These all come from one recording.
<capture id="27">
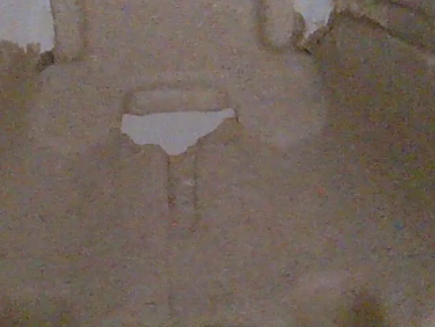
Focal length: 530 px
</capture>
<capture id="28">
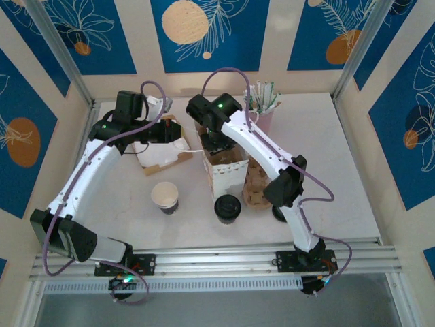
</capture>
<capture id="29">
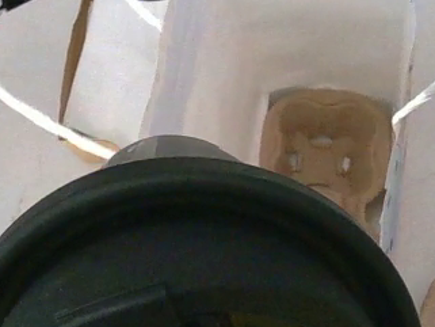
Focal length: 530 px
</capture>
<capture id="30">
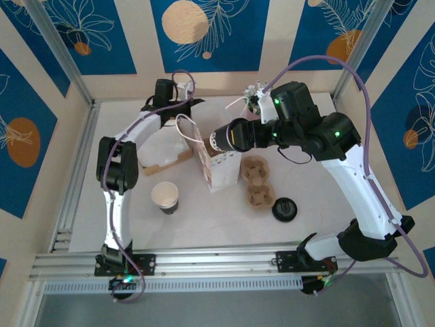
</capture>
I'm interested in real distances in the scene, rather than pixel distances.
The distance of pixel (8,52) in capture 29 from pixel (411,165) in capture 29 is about 52.0 centimeters.
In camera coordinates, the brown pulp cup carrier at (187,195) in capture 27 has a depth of 9.4 centimeters.
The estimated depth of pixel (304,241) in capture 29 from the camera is 8.7 centimeters.
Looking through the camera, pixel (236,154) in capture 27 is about 10.0 centimeters away.
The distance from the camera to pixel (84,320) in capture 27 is 8.1 centimeters.
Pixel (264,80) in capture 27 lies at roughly 10.3 centimeters from the camera.
